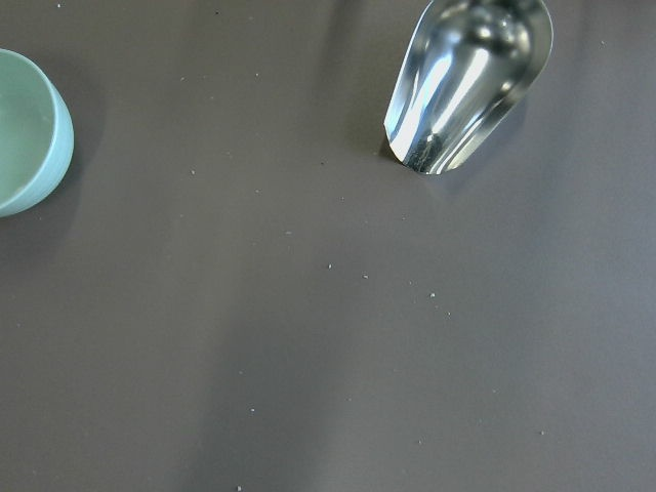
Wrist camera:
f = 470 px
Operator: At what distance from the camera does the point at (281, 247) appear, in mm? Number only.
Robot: 373
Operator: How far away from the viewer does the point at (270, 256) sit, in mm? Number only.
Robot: 373
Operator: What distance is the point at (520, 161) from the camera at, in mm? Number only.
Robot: 367
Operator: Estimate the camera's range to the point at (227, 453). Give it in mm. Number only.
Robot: 350
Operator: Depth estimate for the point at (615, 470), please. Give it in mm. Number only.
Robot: 325
